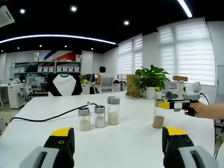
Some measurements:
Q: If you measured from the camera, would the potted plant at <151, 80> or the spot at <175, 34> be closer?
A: the potted plant at <151, 80>
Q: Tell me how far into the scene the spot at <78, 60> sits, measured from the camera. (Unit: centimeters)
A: 482.3 centimeters
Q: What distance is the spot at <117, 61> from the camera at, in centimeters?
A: 448.8 centimeters
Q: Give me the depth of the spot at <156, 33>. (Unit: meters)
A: 2.454 meters
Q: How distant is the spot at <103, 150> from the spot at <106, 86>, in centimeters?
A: 260.2 centimeters
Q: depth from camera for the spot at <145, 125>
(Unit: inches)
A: 14.9 inches
